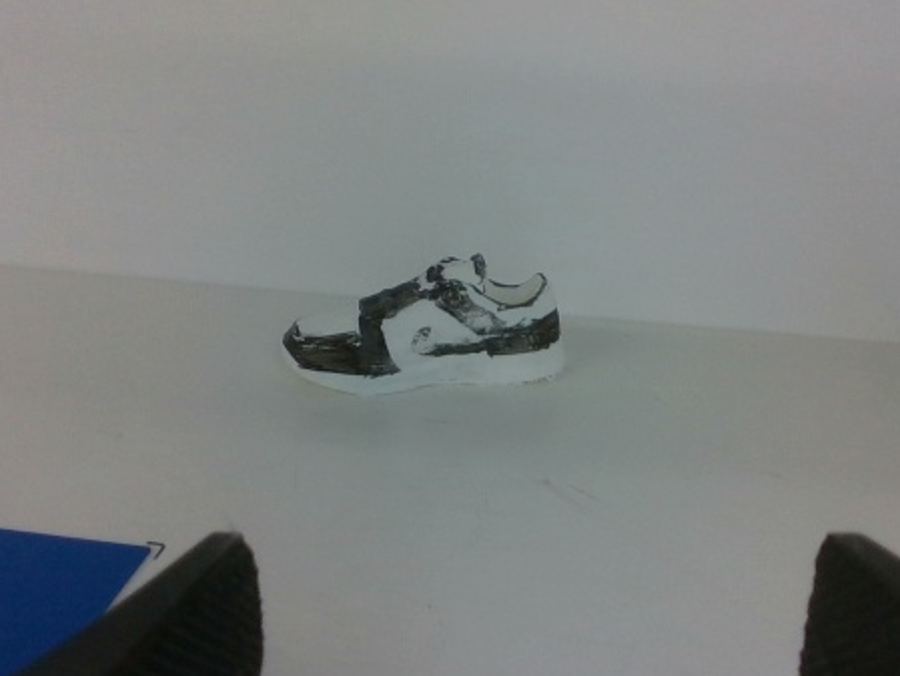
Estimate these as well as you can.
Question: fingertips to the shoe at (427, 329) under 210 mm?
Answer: Nope.

